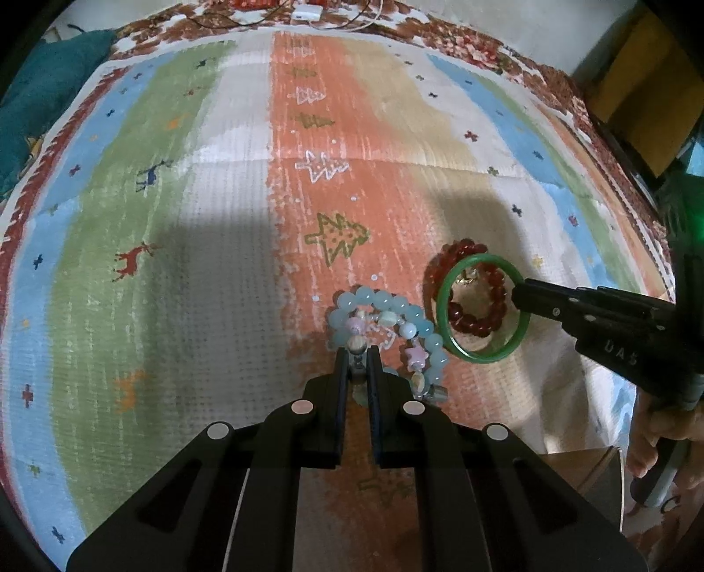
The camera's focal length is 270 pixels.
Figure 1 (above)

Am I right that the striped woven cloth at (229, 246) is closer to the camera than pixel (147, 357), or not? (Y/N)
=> N
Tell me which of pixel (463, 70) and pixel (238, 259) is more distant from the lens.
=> pixel (463, 70)
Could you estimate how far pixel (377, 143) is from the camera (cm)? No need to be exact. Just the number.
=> 22
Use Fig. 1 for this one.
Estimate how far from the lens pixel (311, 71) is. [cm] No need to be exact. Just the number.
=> 27
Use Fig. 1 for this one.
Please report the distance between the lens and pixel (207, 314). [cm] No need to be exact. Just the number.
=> 13
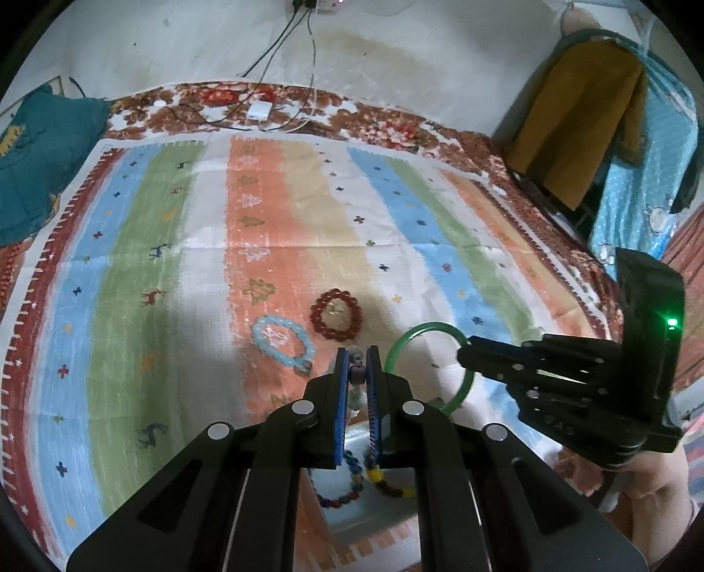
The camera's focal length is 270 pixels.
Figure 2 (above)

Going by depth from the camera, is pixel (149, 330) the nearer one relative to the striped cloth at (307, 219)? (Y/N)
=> Y
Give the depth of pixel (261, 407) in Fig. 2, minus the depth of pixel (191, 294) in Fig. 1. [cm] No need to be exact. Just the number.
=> 10
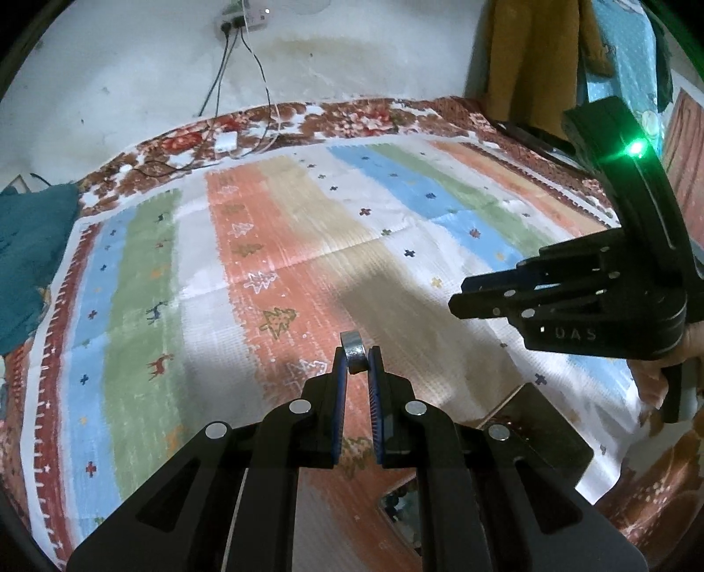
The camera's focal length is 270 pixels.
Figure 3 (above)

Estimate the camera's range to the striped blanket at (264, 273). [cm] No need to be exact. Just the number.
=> 32
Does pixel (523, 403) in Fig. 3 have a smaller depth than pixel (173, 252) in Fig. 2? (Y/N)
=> Y
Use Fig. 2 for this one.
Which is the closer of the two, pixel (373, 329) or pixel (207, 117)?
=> pixel (373, 329)
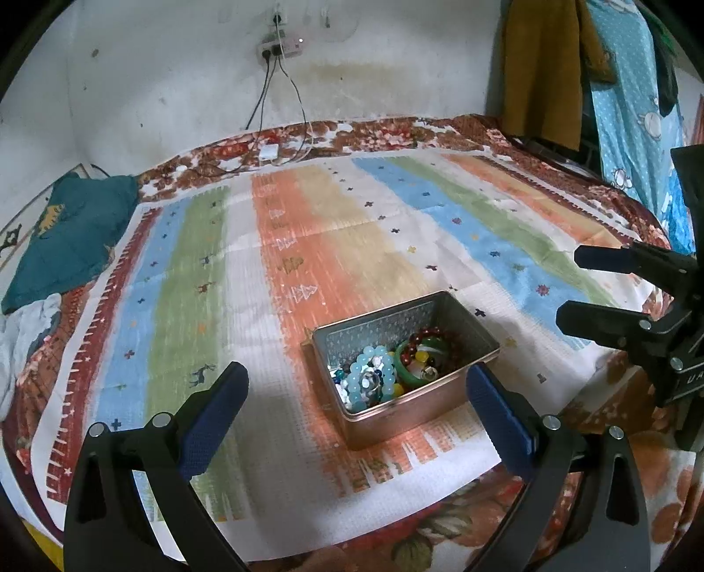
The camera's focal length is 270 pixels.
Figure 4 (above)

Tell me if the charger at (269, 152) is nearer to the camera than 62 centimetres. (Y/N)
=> N
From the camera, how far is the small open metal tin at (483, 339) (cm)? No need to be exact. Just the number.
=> 22
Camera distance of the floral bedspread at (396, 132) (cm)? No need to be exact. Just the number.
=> 97
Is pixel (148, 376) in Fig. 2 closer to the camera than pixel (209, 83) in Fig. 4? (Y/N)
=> Y
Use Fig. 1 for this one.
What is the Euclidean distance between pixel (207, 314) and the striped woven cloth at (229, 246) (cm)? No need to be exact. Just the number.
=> 4
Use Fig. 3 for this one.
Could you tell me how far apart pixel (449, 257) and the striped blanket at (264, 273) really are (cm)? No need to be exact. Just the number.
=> 25
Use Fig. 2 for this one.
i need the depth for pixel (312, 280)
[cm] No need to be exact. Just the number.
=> 36
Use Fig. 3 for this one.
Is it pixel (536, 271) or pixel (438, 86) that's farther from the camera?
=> pixel (438, 86)
